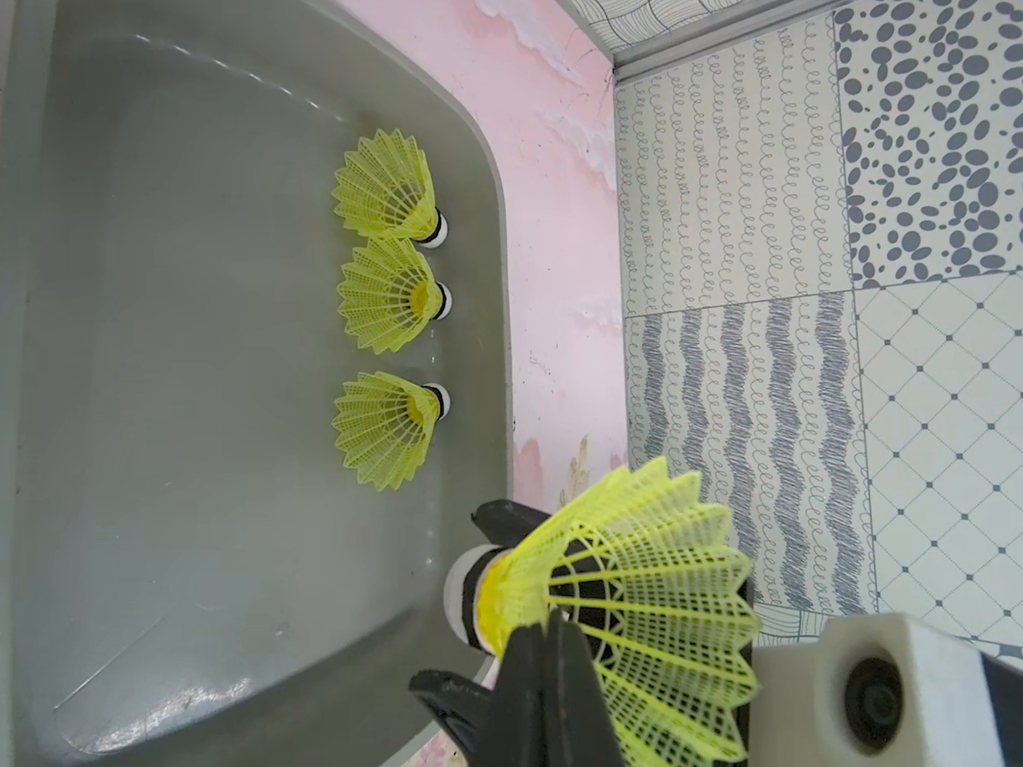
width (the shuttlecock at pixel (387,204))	64 mm
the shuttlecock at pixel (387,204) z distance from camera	336 mm
